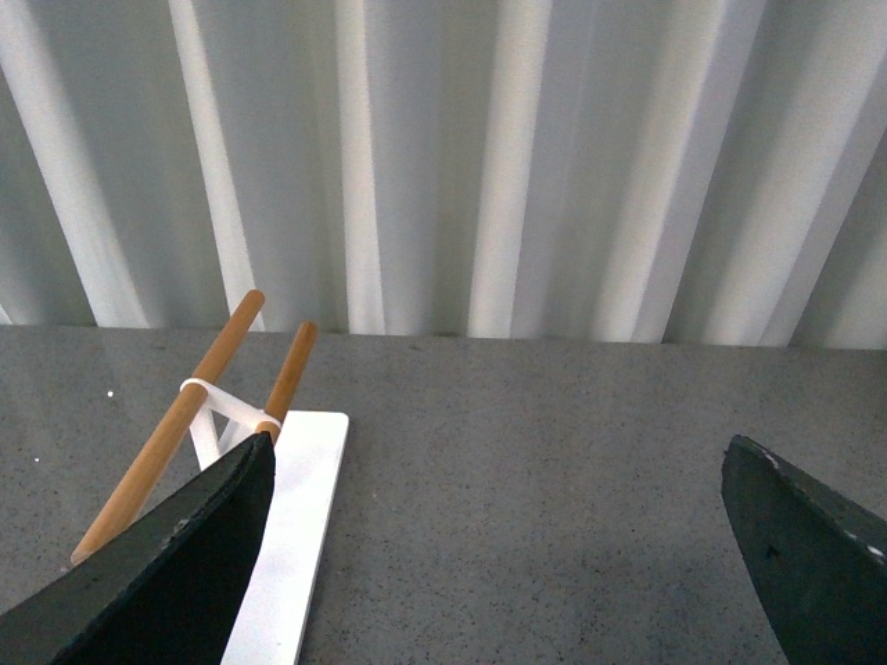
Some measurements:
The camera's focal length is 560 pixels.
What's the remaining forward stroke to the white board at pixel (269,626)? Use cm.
Something like 13.0cm.
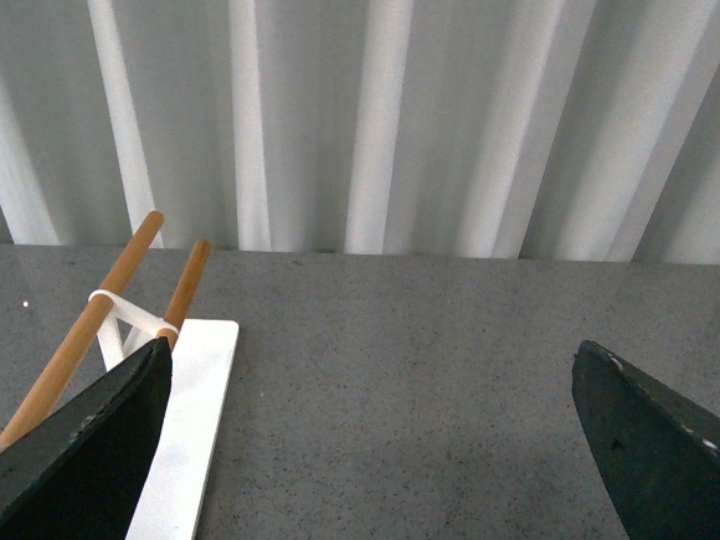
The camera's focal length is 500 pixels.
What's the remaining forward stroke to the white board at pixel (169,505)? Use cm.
Something like 13.6cm.
